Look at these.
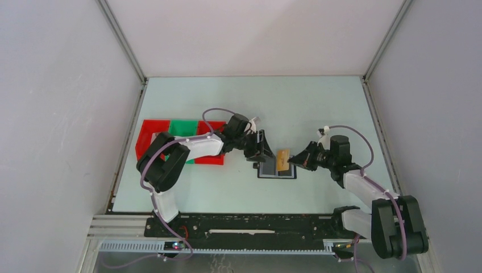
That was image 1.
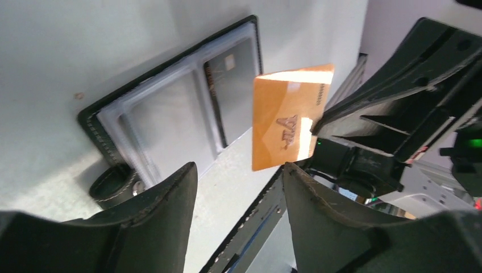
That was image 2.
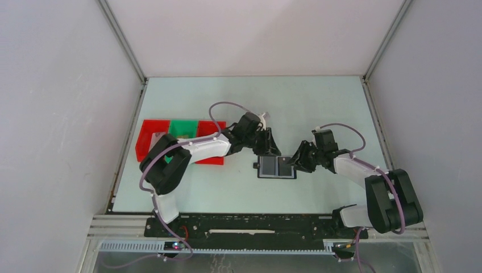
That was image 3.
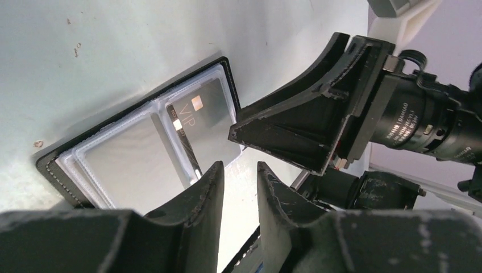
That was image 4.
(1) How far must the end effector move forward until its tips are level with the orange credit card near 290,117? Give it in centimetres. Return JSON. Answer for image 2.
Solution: {"answer_cm": 3.6}
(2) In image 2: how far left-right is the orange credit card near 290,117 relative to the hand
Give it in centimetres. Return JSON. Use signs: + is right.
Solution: {"right_cm": 3.4}
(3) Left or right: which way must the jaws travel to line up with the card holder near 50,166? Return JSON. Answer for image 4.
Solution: {"answer": "left"}
